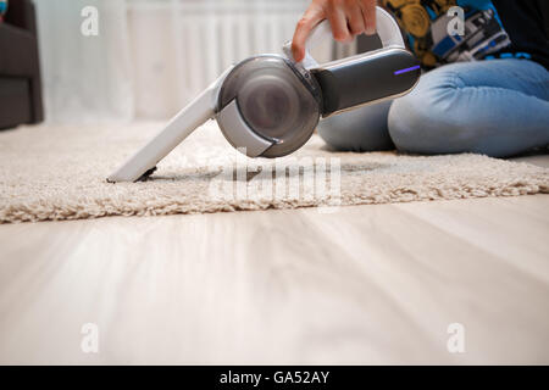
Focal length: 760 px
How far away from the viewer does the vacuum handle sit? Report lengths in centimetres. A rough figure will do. Roughly 100 centimetres.
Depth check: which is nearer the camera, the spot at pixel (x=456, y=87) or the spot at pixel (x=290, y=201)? Pretty sure it's the spot at pixel (x=290, y=201).
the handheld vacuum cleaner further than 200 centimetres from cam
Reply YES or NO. NO
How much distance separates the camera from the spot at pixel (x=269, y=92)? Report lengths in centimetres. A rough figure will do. It's 96 centimetres away.
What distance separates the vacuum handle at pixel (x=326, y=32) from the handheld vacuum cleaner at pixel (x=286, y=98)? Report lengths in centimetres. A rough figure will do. Best guess: 11 centimetres.
